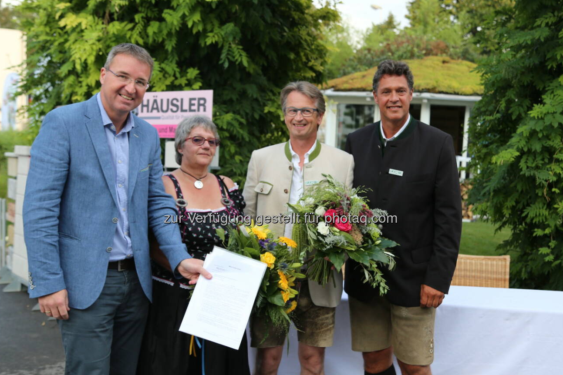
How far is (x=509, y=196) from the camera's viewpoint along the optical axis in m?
4.88

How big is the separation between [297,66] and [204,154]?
3.91 m

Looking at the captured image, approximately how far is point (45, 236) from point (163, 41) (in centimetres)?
411

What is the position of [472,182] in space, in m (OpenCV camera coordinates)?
(2.09, -0.05, 5.54)

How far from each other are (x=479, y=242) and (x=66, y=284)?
7.94 metres

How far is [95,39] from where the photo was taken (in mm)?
5818

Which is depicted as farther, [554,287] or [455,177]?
[554,287]

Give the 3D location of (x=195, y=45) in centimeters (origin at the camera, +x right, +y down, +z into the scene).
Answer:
(-101, -168, 603)

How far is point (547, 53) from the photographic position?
456 centimetres

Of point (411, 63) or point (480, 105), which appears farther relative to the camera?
point (411, 63)

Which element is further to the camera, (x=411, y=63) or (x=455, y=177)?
(x=411, y=63)

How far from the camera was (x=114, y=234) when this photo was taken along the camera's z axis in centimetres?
253

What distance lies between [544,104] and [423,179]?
7.63 ft

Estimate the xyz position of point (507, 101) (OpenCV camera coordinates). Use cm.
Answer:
(220, -84, 494)

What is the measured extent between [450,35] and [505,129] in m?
21.3

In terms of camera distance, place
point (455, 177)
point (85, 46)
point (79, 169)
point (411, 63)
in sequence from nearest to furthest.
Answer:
point (79, 169)
point (455, 177)
point (85, 46)
point (411, 63)

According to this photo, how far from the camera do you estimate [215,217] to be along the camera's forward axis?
3.02m

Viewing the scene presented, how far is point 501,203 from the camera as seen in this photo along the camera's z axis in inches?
195

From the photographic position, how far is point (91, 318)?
2.46 meters

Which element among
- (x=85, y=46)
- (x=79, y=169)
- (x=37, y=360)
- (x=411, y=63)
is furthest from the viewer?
(x=411, y=63)

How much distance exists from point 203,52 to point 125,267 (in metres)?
3.83

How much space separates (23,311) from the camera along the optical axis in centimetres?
608

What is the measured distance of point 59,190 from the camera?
2367mm
